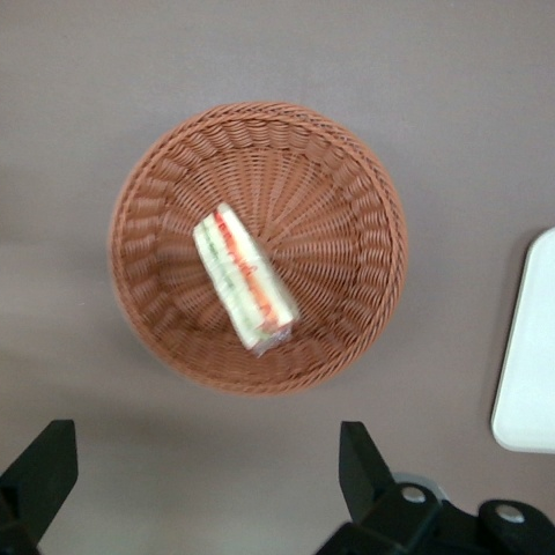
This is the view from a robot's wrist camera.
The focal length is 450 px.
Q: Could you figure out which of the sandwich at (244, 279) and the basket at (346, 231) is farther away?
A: basket
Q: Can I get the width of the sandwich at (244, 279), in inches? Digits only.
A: 2
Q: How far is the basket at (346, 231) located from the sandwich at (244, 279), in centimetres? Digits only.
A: 14
